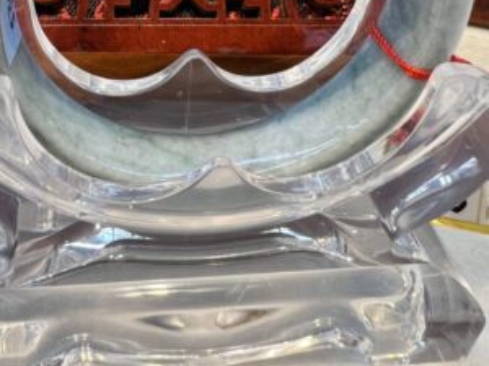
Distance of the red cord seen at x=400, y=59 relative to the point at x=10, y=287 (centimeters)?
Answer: It's about 6.7 centimeters.
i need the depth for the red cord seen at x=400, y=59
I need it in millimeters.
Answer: The depth is 177 millimeters.
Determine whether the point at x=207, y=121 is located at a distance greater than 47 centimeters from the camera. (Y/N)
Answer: N
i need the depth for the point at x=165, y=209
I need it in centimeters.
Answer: Around 16.7 centimeters.
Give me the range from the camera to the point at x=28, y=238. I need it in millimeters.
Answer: 172 millimeters.
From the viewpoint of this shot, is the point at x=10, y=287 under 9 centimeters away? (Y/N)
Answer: N
